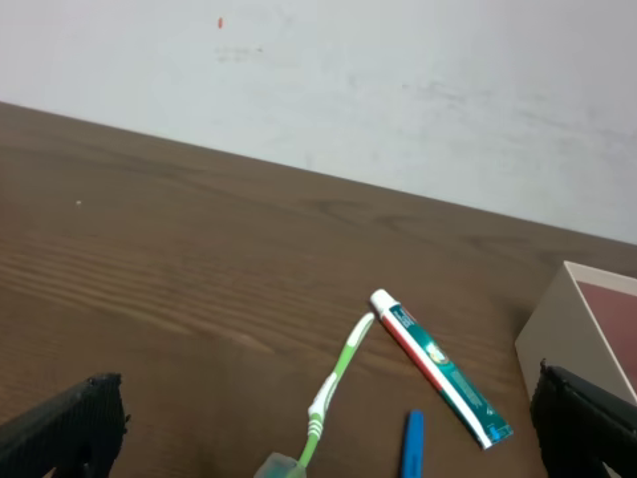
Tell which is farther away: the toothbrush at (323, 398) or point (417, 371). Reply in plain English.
Of the toothbrush at (323, 398) and point (417, 371), the camera is farther from point (417, 371).
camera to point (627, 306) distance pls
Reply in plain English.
Point (627, 306) sits 33.2 cm from the camera.
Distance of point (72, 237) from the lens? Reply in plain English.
The range from the camera to point (72, 237) is 39.3 cm.
